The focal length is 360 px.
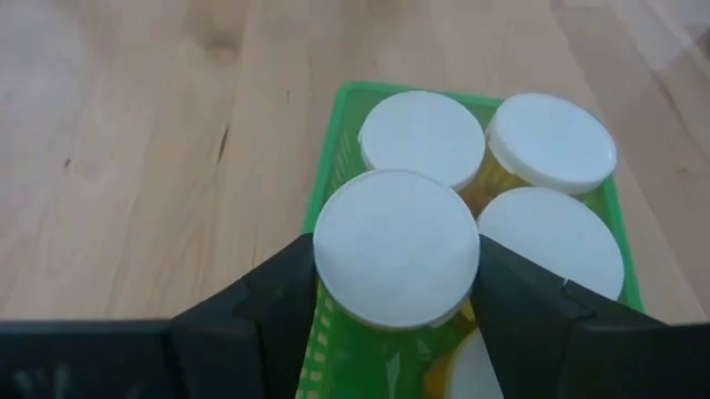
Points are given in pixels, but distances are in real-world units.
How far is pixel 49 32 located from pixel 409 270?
0.322 meters

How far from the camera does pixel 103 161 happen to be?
0.206m

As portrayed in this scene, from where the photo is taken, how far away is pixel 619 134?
220 millimetres

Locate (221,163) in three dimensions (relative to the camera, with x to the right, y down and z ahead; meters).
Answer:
(-0.076, -0.020, 0.206)

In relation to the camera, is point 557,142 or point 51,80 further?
point 51,80

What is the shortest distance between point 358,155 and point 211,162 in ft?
0.342

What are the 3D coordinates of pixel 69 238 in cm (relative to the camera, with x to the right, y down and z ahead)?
(-14.6, 2.1, 18.3)

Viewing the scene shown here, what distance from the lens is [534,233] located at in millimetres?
115

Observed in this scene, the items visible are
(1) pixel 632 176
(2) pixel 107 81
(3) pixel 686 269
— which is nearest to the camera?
(3) pixel 686 269

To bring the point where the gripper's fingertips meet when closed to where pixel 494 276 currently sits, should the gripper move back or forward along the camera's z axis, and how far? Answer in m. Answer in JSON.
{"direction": "back", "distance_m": 0.024}

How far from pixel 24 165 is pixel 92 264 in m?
0.082

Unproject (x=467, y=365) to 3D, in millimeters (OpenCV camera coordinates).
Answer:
(31, 45, 97)

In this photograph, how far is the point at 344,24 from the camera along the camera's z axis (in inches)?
10.52

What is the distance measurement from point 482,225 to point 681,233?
0.150 m

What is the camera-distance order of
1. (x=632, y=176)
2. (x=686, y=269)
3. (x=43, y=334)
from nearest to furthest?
(x=43, y=334) → (x=686, y=269) → (x=632, y=176)

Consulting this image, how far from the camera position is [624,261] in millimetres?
116

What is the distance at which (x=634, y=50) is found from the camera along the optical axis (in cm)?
25.7

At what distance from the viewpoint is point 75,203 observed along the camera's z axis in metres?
0.193

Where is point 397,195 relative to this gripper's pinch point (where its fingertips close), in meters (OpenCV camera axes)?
(0.002, -0.019, -0.009)

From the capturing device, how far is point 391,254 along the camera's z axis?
0.094 m

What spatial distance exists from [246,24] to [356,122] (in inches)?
6.64

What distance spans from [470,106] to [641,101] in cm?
16.4

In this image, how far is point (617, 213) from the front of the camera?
0.127 metres

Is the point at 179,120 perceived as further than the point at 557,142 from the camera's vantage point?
Yes

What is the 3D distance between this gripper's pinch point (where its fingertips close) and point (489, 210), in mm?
39

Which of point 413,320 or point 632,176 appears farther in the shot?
point 632,176

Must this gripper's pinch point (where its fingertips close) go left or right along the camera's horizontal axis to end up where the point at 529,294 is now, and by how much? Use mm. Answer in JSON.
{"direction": "right", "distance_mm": 24}
